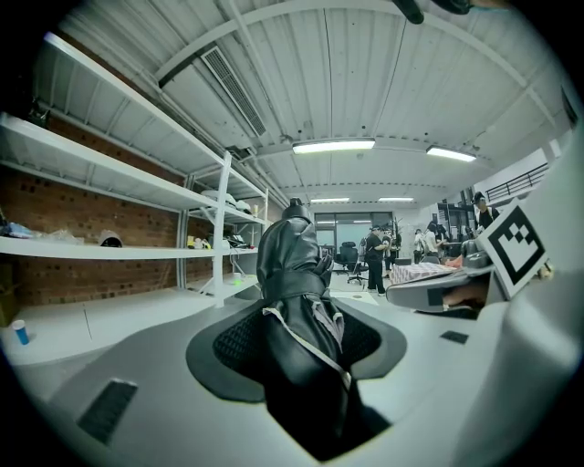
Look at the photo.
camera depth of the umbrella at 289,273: 90 millimetres.
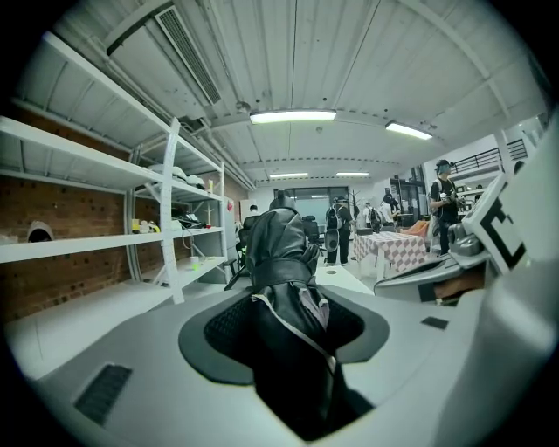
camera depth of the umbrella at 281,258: 102 millimetres.
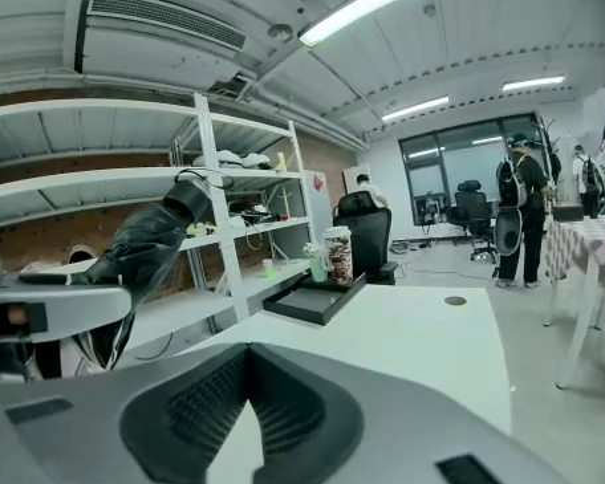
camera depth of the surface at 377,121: 4141 millimetres.
